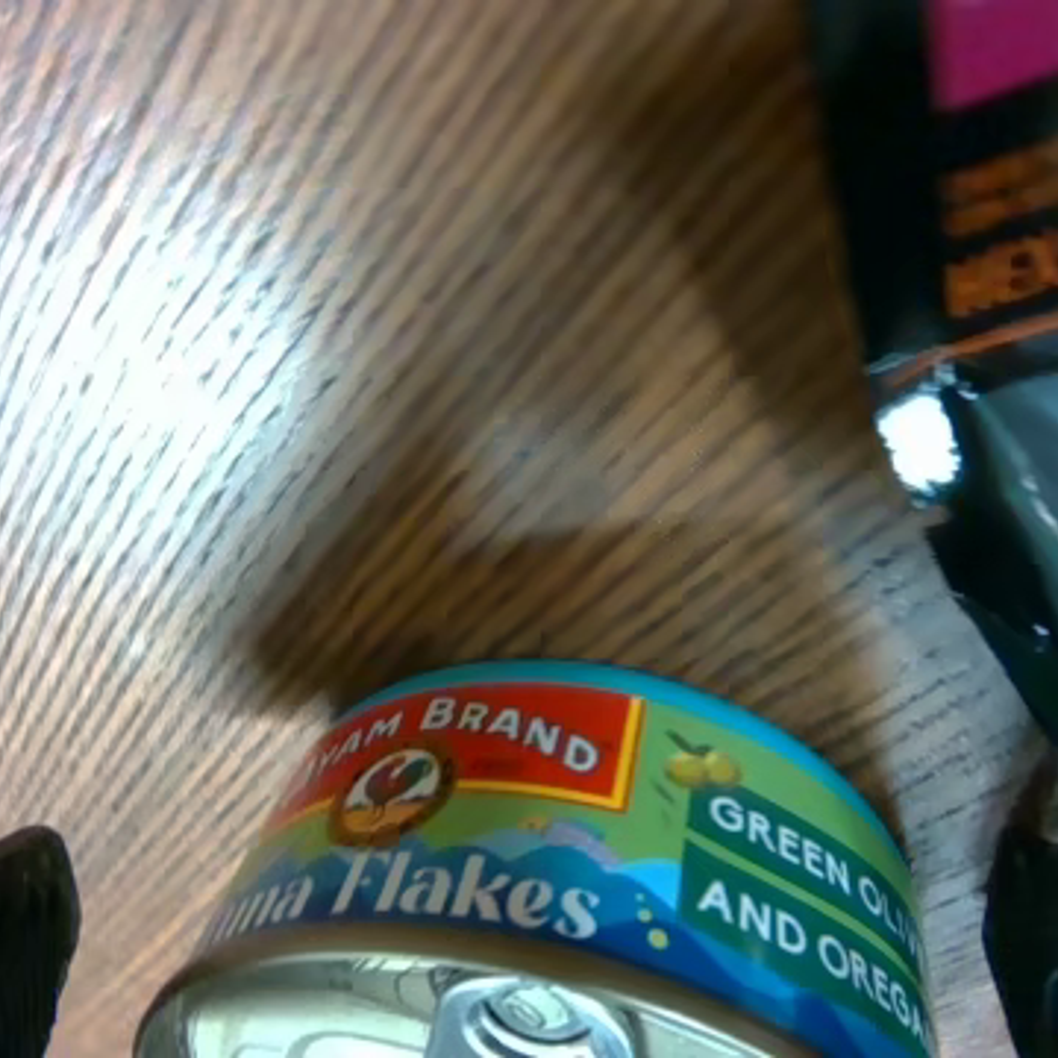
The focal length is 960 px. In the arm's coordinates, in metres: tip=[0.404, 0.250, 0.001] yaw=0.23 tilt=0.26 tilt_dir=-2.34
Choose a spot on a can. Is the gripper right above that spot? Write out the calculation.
Can: pixel (571, 868)
Going straight down, the gripper lands at: (555, 785)
Error right in the image ≈ 0.007 m
Error up in the image ≈ 0.019 m (as if seen from straight overhead; perspective puts the point's pixel below the landing spot)
Image right, in the arm's axes = (cos(yaw), sin(yaw)) = (cos(0.23), sin(0.23)) = (0.974, 0.228)
Image up, in the arm's axes = (-sin(yaw), cos(yaw)) = (-0.228, 0.974)
Move = error right × image right + error up × image up = 0.007 × (0.974, 0.228) + 0.019 × (-0.228, 0.974) = (0.002, 0.020) m
Goal = tip + move = (0.404, 0.250) + (0.002, 0.020) = (0.406, 0.270) m
Length of the move = √(0.002² + 0.020²) = 0.02010 m
Lined up (within 0.02 m)? 0.02010 ≥ 0.02, so no
